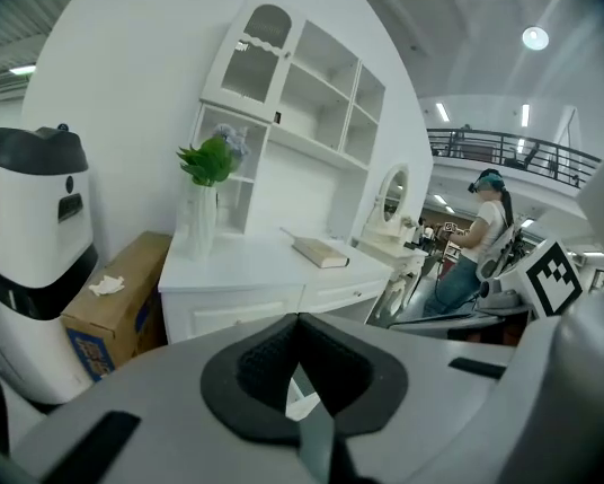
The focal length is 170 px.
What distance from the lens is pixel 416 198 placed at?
2.081 metres

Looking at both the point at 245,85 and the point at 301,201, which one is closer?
the point at 245,85

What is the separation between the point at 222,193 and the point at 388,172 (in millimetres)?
1533

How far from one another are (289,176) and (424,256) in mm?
1781

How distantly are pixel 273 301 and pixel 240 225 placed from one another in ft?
1.434

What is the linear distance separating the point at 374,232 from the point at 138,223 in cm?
174.1

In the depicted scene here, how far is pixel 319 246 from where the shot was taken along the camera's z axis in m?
0.752

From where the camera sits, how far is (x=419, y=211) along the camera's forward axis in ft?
7.496

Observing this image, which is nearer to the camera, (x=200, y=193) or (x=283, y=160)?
(x=200, y=193)

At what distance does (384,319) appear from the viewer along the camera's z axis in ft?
5.432

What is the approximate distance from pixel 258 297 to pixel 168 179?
2.303 feet

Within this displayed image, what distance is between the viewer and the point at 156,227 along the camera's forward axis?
26.60 inches

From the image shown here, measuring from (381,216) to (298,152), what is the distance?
110.2cm

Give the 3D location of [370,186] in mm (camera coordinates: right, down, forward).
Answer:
(618, -492, 1437)

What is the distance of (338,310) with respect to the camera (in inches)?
45.21

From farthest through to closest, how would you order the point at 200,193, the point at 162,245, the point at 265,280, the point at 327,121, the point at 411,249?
the point at 411,249, the point at 327,121, the point at 162,245, the point at 265,280, the point at 200,193

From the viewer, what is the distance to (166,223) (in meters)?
0.700

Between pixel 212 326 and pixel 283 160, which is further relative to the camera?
pixel 283 160

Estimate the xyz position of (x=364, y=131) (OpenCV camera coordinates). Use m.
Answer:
(0.436, -0.747, 0.998)

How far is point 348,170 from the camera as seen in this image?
113.5 cm

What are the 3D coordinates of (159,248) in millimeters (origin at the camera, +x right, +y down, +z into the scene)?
(-573, 34, 558)

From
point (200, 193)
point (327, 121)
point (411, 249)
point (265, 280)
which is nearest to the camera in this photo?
point (200, 193)

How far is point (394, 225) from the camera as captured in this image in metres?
1.891
